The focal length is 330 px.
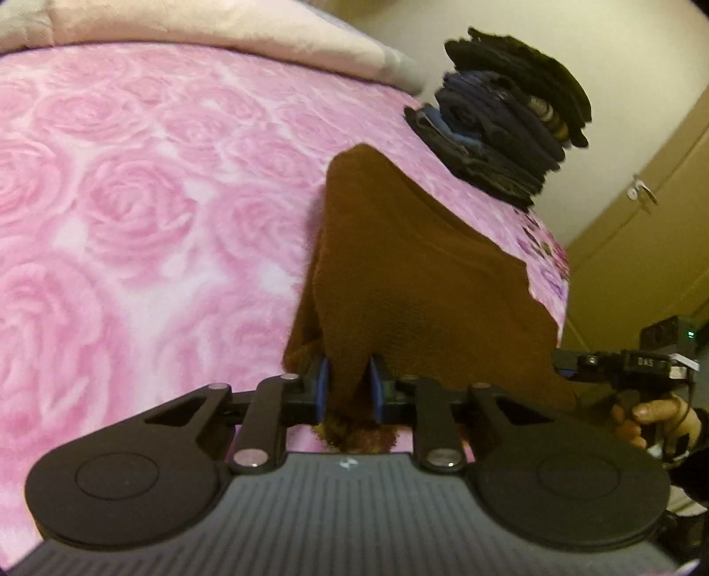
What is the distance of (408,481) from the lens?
0.050 metres

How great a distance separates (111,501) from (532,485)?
8.0 cm

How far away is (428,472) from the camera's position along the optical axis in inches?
2.09

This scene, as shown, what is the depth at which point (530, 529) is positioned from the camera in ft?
0.118

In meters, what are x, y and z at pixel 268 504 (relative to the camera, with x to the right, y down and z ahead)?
(-0.014, 0.039, 0.046)

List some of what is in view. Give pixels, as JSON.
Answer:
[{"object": "folded brown knit sweater", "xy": [416, 288]}, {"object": "pink rose bedspread", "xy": [132, 221]}, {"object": "wooden door", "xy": [655, 247]}]

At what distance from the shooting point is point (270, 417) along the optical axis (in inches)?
2.85

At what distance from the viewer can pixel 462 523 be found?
0.041m

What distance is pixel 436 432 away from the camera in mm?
68

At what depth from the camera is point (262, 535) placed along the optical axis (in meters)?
0.040

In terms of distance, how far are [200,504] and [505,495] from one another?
0.055 m

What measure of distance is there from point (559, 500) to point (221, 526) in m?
0.061

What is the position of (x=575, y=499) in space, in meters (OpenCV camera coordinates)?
(0.042, 0.041, 0.039)

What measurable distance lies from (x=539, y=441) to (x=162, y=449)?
0.080 metres

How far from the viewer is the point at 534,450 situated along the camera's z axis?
5.4 centimetres
